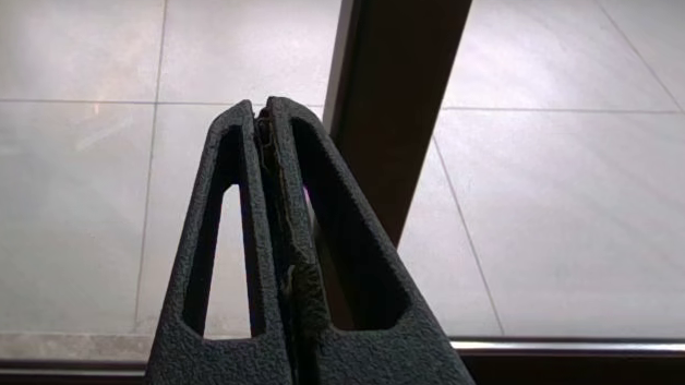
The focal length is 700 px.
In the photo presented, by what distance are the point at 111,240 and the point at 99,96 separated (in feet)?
1.33

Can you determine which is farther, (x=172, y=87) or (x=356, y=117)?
(x=172, y=87)

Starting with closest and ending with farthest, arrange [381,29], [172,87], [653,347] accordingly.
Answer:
[381,29] → [653,347] → [172,87]

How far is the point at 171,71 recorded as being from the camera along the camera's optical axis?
1.58 meters

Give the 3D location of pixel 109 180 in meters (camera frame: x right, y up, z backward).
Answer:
(-0.453, 0.022, -1.309)

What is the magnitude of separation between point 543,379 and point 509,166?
50.6cm

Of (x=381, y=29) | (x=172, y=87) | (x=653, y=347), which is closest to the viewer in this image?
(x=381, y=29)

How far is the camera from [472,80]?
1.71m

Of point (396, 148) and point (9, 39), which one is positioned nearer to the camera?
point (396, 148)

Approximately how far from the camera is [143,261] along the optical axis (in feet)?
3.99

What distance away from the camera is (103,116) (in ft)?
4.72

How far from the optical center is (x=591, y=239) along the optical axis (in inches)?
56.01

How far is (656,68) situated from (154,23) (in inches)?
47.50

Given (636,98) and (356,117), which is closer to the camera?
(356,117)

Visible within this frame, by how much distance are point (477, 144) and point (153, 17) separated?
0.84 m

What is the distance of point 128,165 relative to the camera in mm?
1349

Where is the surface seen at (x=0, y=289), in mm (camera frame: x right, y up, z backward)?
(-581, -168, -1122)

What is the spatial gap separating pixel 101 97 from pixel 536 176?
0.93 metres

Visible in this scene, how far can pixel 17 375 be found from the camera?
3.212 ft

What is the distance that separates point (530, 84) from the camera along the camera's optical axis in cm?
171.3

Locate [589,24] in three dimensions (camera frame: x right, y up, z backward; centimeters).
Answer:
(60.5, 42.8, -190.1)

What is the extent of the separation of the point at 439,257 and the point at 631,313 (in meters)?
0.33

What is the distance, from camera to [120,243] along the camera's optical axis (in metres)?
1.23
